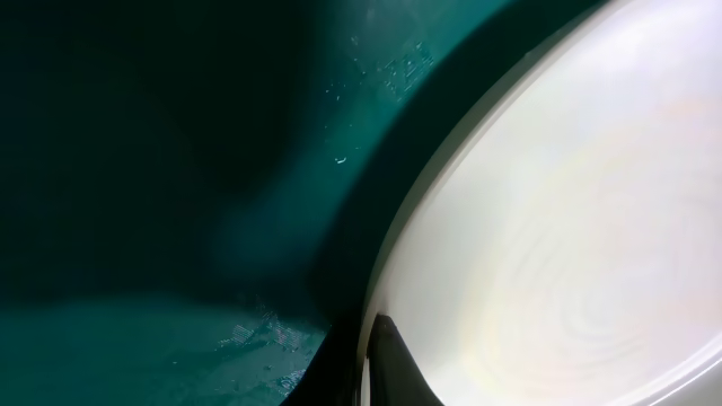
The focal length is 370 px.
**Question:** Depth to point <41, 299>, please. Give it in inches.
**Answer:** Its depth is about 3in.

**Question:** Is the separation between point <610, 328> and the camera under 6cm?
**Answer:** No

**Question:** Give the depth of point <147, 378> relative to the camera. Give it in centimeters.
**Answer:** Close to 9cm.

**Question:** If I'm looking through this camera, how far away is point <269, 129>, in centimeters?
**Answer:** Depth: 7cm.

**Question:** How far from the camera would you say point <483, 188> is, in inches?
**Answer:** Its depth is about 3in.

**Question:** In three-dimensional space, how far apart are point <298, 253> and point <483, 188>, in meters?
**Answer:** Around 0.04m, point to point.

